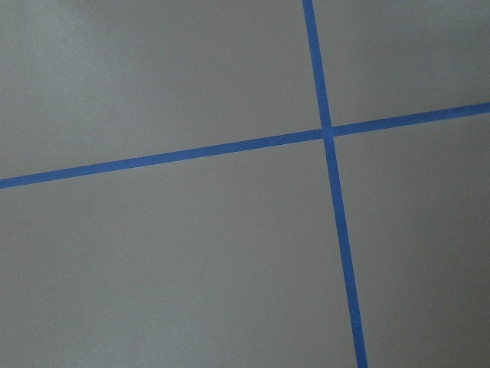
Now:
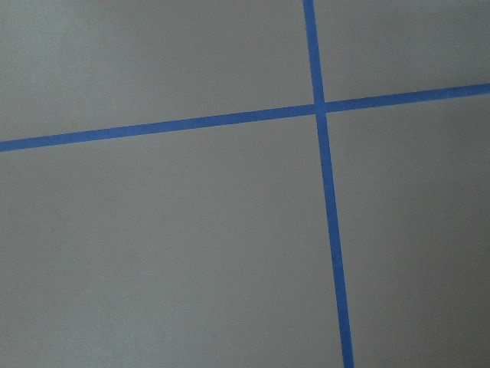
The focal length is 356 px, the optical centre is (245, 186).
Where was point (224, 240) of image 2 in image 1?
[239, 261]
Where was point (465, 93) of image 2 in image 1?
[471, 111]
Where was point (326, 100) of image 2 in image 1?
[333, 125]
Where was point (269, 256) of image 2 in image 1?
[283, 276]
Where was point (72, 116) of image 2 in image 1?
[95, 148]
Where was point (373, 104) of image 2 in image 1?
[379, 126]
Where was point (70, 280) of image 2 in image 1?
[97, 302]
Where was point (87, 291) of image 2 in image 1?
[113, 312]
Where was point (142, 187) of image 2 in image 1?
[161, 213]
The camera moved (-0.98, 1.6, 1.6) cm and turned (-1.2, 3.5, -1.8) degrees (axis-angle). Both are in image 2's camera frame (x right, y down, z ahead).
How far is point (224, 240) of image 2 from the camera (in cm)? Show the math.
In image 1: (239, 261)
Lens distortion: small
Corrected for the turn = (239, 261) rotated by (1.2, -3.5, 1.8) degrees = (215, 253)
Shift in y = 253 - 240 = 13 px
Pixels from centre = 253 - 186 = 67 px
Depth = (focal length · move down - pixels from centre · move ahead) / shift = (356 · 1.6 - 67 · 1.6) / 13 = (569.6 - 107.2) / 13 = 462.4 / 13 = 35.6 cm
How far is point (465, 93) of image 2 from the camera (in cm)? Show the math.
In image 1: (471, 111)
Lens distortion: small
Corrected for the turn = (471, 111) rotated by (1.2, -3.5, 1.8) degrees = (445, 113)
Shift in x = 445 - 465 = -20 px
Pixels from centre = 445 - 245 = 200 px
Depth = (focal length · move right - pixels from centre · move ahead) / shift = (356 · (-0.98) - 200 · 1.6) / (-20) = (-348.88 - 320) / (-20) = -668.88 / (-20) = 33.4 cm
